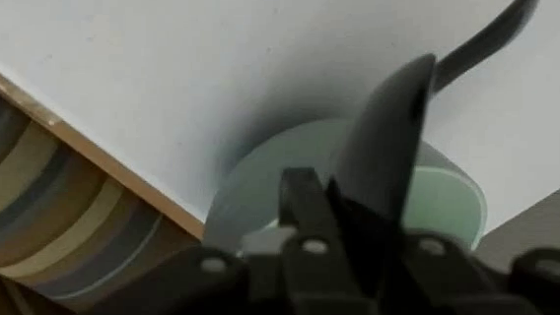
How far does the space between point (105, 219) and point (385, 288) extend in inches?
14.27

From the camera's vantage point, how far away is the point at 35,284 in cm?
50.7

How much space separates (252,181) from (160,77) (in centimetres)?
7.0

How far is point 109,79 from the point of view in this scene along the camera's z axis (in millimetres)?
329

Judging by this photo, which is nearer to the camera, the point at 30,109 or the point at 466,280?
the point at 466,280

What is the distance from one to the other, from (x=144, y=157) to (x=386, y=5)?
0.145 metres

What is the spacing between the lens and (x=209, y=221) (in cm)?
36.5

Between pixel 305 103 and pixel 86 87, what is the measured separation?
12.3cm

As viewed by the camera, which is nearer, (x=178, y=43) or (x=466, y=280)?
(x=466, y=280)

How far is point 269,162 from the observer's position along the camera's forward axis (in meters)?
0.365

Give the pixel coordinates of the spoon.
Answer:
(399, 109)

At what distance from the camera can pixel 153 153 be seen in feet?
1.226

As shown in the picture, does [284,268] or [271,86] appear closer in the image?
[284,268]

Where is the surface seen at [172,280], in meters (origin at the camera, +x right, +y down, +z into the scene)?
(-0.017, 0.020, 0.115)

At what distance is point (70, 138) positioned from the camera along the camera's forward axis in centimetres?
35.4

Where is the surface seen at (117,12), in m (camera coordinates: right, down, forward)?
(-0.070, -0.063, 0.306)

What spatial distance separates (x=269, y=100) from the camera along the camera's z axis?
1.257ft

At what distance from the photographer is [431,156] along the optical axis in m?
0.360
